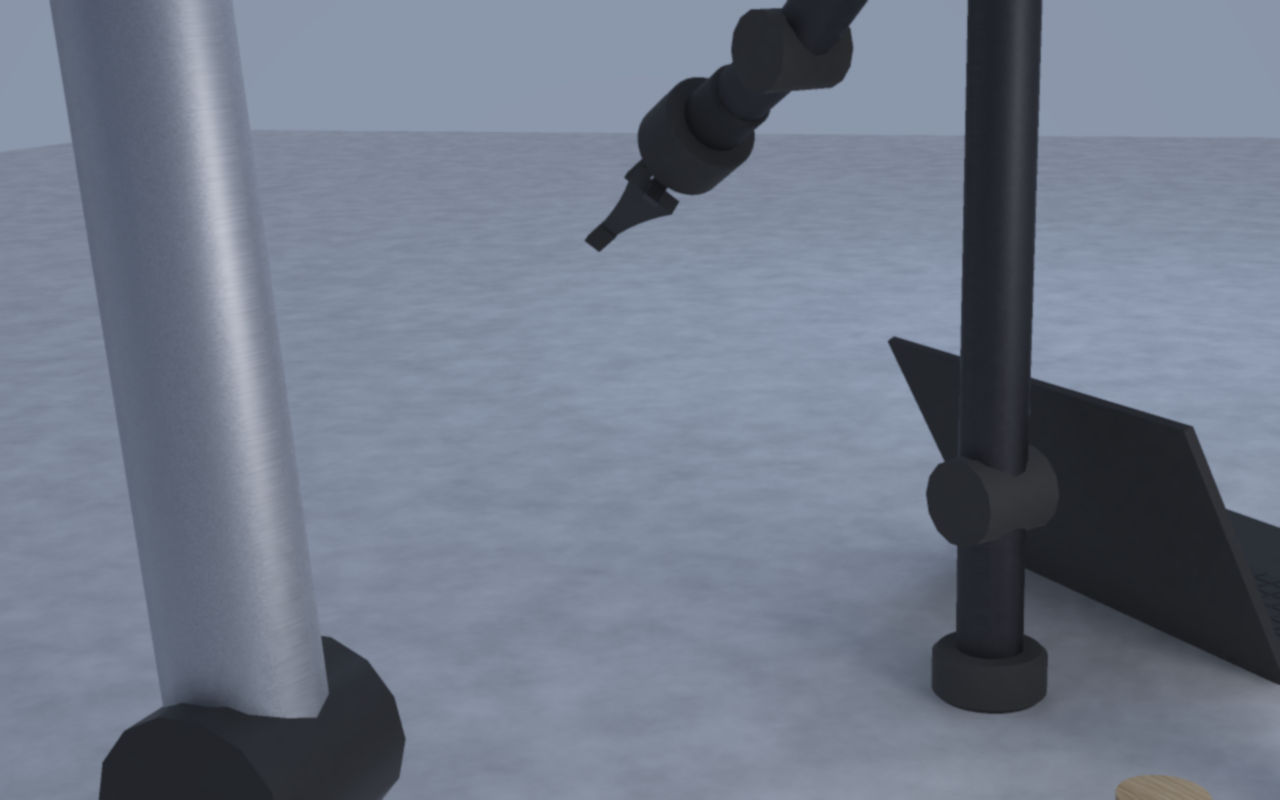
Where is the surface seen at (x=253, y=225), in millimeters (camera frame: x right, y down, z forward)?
(-174, -79, 779)

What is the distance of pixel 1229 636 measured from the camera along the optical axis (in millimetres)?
1245

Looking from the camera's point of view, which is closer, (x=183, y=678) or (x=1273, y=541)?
(x=183, y=678)

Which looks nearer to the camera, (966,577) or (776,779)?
(776,779)

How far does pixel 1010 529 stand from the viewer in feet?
3.848

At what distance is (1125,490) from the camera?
1246 mm

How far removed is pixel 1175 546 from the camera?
1.232 metres

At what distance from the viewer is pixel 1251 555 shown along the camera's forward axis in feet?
4.783

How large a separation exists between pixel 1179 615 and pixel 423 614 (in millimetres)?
595

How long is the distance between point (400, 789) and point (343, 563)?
468mm

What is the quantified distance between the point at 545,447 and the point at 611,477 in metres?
0.149

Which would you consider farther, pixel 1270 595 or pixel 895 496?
pixel 895 496

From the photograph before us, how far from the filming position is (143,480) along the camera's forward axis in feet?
2.563

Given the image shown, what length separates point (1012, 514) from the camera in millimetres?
1163

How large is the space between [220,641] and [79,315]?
2.170 meters

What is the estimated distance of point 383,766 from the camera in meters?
0.859

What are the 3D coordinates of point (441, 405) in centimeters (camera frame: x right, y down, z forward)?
(-24.5, 0.7, 212.9)
